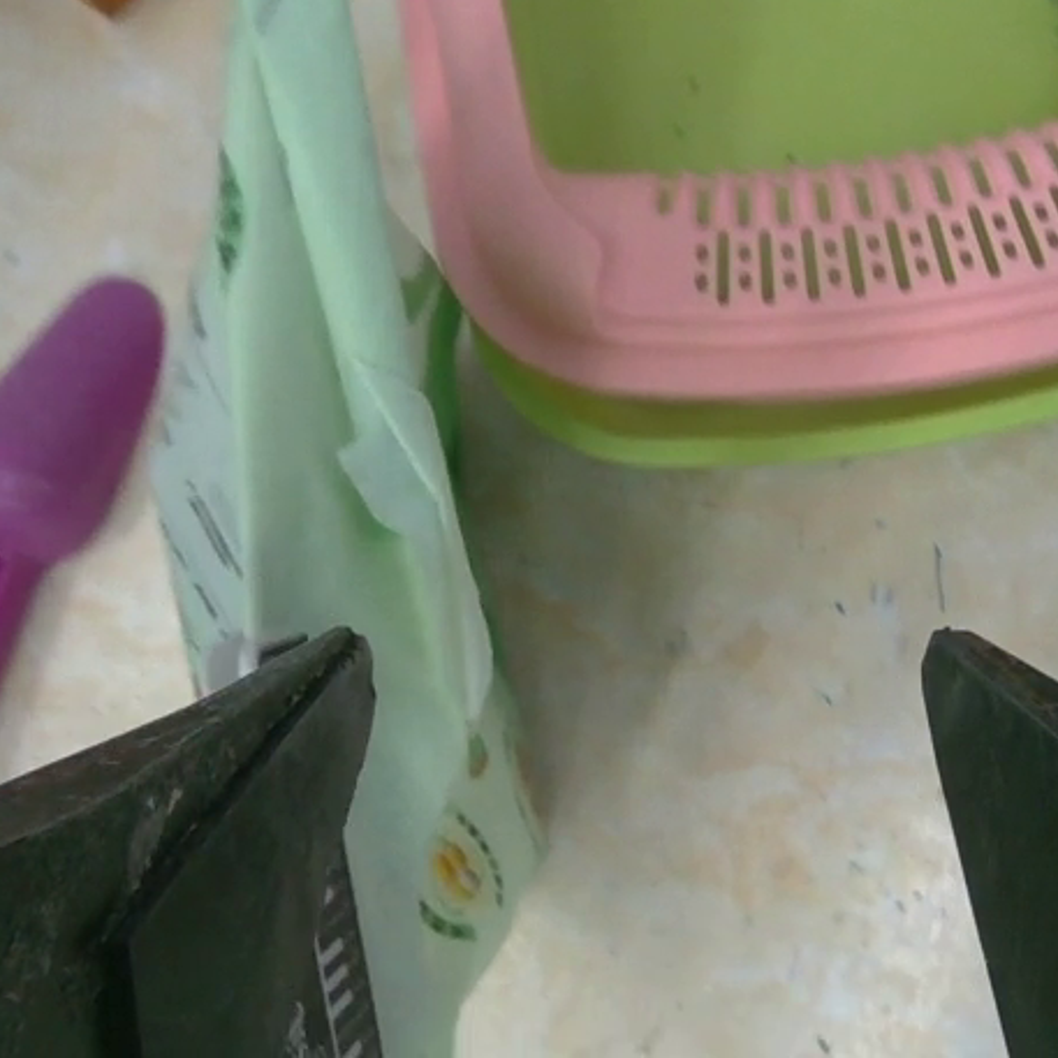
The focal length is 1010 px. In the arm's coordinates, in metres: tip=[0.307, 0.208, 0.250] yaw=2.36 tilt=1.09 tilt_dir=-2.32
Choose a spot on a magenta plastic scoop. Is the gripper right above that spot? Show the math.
Magenta plastic scoop: pixel (33, 461)
Going straight down, the gripper lands at: (697, 702)
Gap right in the picture ~ -0.247 m
Gap up in the picture ~ 0.087 m
Picture right, in the arm's axes = (cos(yaw), sin(yaw)) = (cos(2.36), sin(2.36)) = (-0.710, 0.704)
Picture up, in the arm's axes = (-sin(yaw), cos(yaw)) = (-0.704, -0.710)
Move = gap right * picture right + gap up * picture up = -0.247 * (-0.710, 0.704) + 0.087 * (-0.704, -0.710) = (0.114, -0.236) m
Goal = tip + move = (0.307, 0.208) + (0.114, -0.236) = (0.421, -0.028) m
Distance to move = sqrt(0.114**2 + (-0.236)**2) = 0.262 m
Lined up (within 0.02 m)? 0.262 >= 0.02, so no
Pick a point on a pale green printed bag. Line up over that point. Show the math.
Pale green printed bag: pixel (306, 422)
Going straight down, the gripper lands at: (697, 702)
Gap right in the picture ~ -0.069 m
Gap up in the picture ~ 0.046 m
Picture right, in the arm's axes = (cos(yaw), sin(yaw)) = (cos(2.36), sin(2.36)) = (-0.710, 0.704)
Picture up, in the arm's axes = (-sin(yaw), cos(yaw)) = (-0.704, -0.710)
Move = gap right * picture right + gap up * picture up = -0.069 * (-0.710, 0.704) + 0.046 * (-0.704, -0.710) = (0.017, -0.081) m
Goal = tip + move = (0.307, 0.208) + (0.017, -0.081) = (0.324, 0.127) m
Distance to move = sqrt(0.017**2 + (-0.081)**2) = 0.083 m
Lined up before moving (within 0.02 m)? 0.083 >= 0.02, so no
